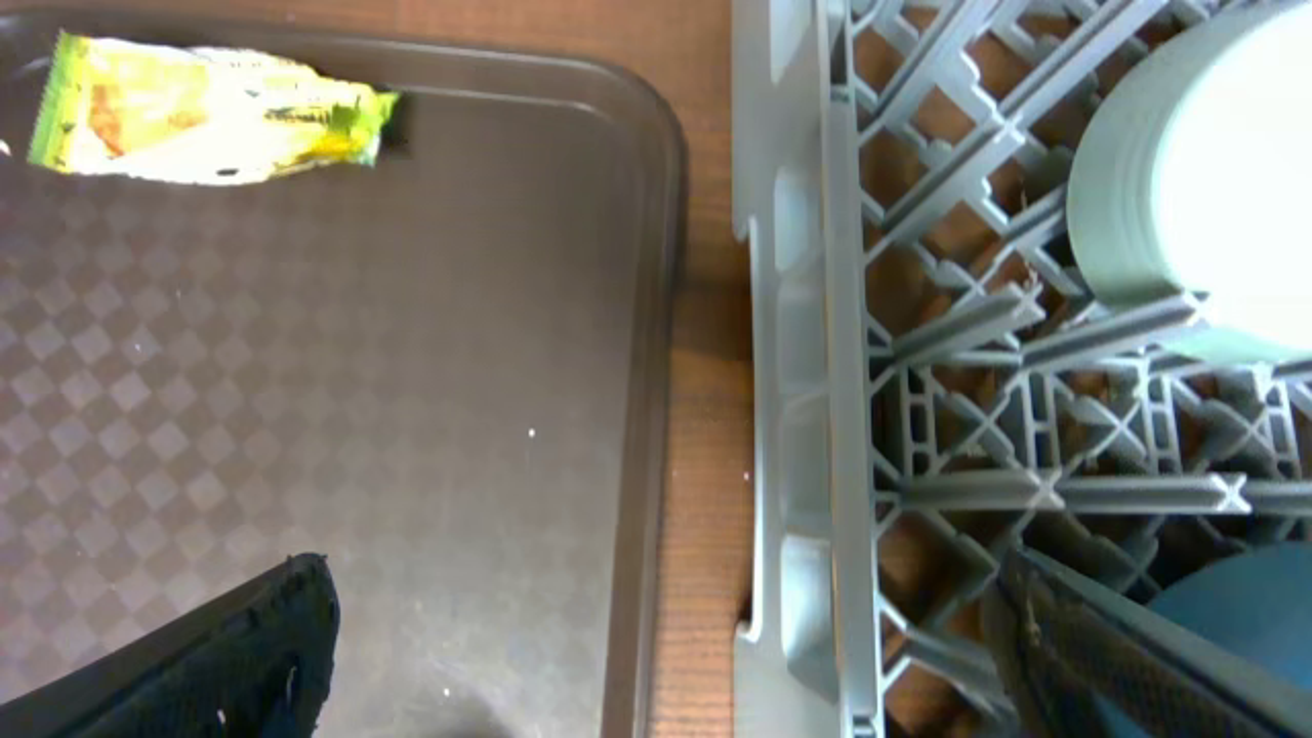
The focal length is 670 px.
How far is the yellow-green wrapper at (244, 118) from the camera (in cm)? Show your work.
True size: about 12.7 cm
Edge pixels: (44, 101), (379, 131)
Size in the image = sqrt((379 - 44)^2 + (131 - 101)^2) = 336 px
Depth = focal length * true size / size in the image = 670 * 12.7 / 336 = 25.3 cm
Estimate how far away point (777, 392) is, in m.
0.214
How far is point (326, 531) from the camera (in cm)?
24.7
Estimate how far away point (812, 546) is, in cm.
18.3
